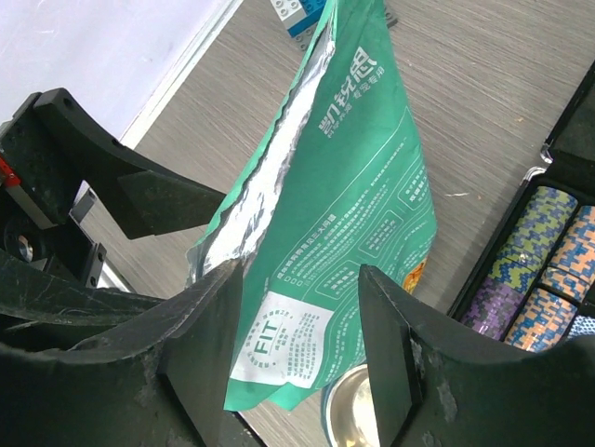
Which way must you shift to be aligned with the bag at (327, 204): left or right?
[A] left
[B] right

[B] right

What distance lies between the steel bowl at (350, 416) and the tips of the gripper?
[A] 19 inches
[B] 13 inches
[C] 6 inches
[D] 9 inches

[B] 13 inches

